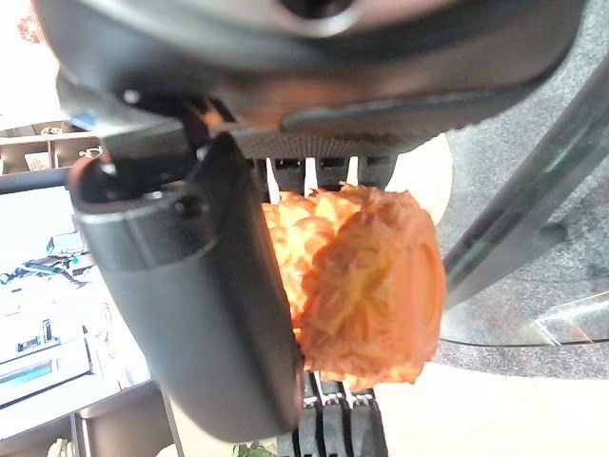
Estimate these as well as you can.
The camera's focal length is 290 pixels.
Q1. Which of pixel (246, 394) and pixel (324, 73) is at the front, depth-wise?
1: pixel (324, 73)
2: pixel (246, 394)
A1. 1: pixel (324, 73)

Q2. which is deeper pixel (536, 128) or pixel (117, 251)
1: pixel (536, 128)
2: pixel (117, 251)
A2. 1: pixel (536, 128)

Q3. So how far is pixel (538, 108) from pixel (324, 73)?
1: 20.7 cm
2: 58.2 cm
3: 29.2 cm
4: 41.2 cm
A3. 3: 29.2 cm

